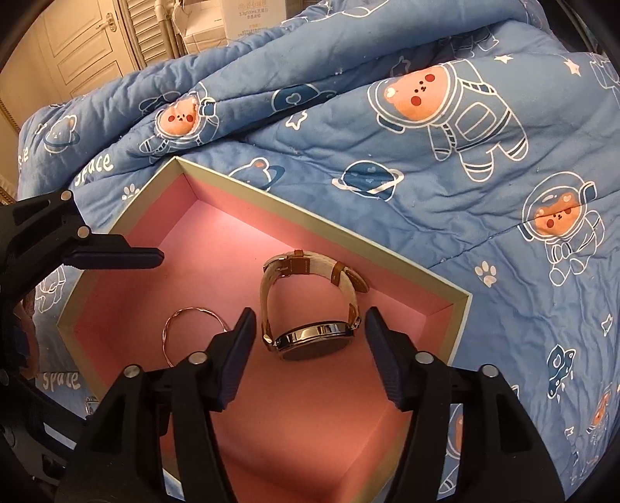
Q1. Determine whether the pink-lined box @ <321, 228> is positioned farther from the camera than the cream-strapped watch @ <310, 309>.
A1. no

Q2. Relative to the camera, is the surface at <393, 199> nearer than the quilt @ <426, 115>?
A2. no

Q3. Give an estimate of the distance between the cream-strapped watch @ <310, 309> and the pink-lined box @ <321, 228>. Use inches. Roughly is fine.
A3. Best guess: 2 in.

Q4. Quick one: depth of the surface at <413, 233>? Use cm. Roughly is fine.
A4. Its depth is about 16 cm.

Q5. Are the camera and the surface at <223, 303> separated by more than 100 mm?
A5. yes

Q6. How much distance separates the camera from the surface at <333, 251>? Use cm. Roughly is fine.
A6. About 13 cm from the camera.

